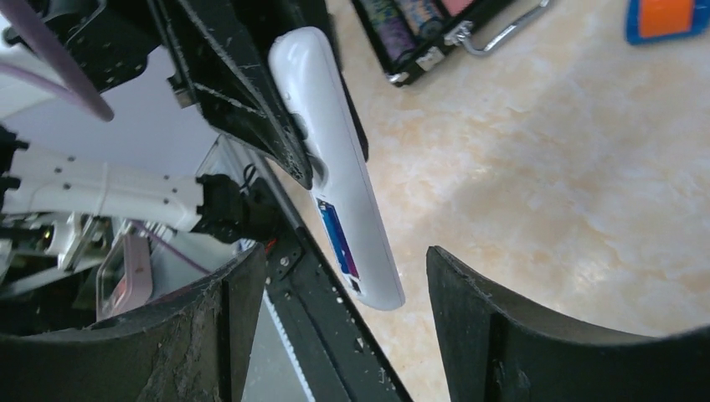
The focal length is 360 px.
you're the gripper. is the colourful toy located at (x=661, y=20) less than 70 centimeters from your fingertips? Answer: yes
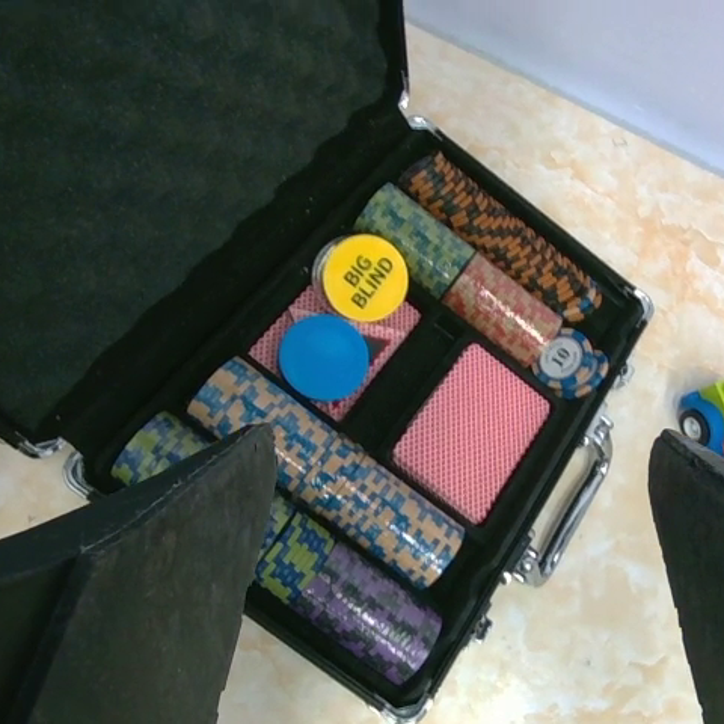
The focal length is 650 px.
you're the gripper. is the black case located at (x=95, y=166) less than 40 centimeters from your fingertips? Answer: yes
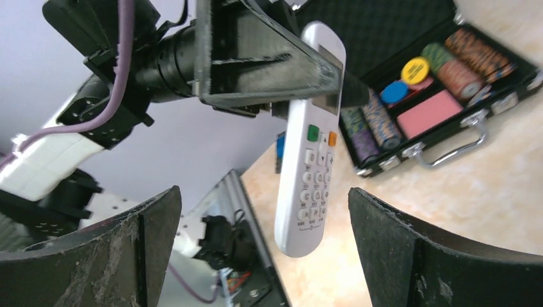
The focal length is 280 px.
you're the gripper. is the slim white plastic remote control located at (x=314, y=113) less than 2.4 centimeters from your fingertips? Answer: no
